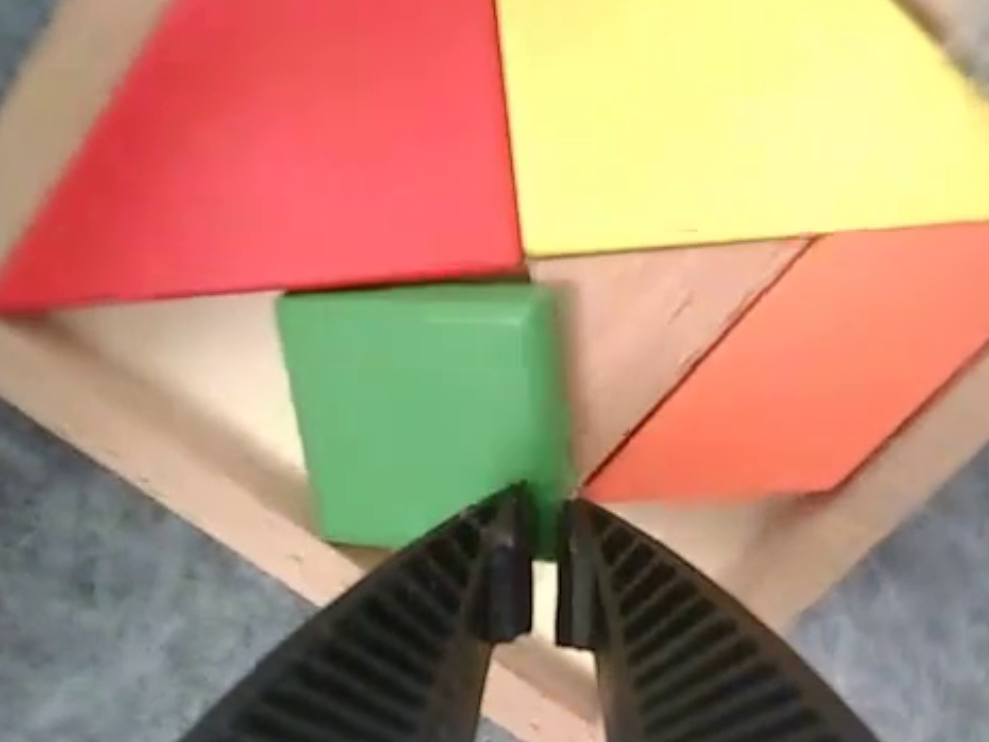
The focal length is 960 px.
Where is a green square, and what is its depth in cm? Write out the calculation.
Location: (415, 411)
Endpoints: (299, 433), (568, 413)
Apparent size = sqrt((568 - 299)^2 + (433 - 413)^2) = 270 px
Actual size ≈ 3.5 cm
Depth = focal length * actual size / apparent size = 960 * 3.5 / 270 = 12.4 cm
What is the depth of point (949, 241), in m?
0.115
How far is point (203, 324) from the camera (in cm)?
12.6
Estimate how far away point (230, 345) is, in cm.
12.7
